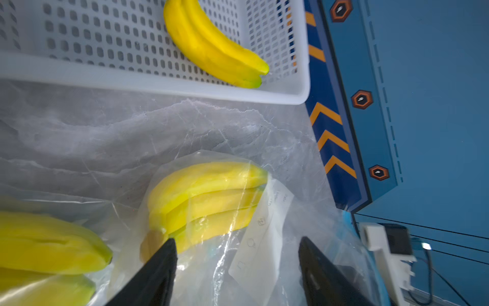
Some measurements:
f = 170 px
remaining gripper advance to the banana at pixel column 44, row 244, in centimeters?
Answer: 2.9 cm from the fingertips.
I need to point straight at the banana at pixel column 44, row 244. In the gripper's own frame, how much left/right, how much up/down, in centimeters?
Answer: It's 15.7 cm left and 3.8 cm down in the gripper's frame.
